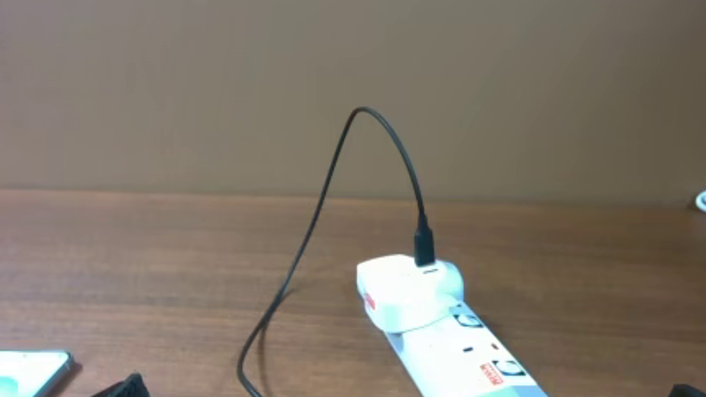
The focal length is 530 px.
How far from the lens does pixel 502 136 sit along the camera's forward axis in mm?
604

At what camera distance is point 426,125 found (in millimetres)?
613

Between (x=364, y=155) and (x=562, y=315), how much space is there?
0.307 m

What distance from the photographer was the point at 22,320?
0.452 metres

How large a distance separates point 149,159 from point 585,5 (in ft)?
1.749

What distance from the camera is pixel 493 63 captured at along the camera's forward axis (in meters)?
0.573

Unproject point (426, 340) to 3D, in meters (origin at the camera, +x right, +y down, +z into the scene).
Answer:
(0.051, 0.098, 0.361)

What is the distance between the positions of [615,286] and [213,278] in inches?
14.31

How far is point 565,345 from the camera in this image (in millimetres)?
386

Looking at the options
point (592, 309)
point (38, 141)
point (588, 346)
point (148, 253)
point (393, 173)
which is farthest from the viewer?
point (38, 141)

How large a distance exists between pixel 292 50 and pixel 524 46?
25.4 centimetres

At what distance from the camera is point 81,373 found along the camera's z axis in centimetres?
38.9

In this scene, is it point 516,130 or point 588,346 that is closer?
point 588,346

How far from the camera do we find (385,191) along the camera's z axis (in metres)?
0.654

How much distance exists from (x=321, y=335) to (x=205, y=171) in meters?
0.337

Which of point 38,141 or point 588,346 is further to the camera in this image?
point 38,141

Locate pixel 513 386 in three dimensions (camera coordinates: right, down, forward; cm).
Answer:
(10.0, 11.7, 31.9)

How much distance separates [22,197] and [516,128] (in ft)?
1.985

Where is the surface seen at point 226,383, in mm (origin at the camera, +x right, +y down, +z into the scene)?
(-86, 127, 371)

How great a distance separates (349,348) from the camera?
0.398m

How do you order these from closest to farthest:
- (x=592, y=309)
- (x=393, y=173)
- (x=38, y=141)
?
(x=592, y=309), (x=393, y=173), (x=38, y=141)

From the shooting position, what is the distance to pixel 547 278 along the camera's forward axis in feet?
1.555
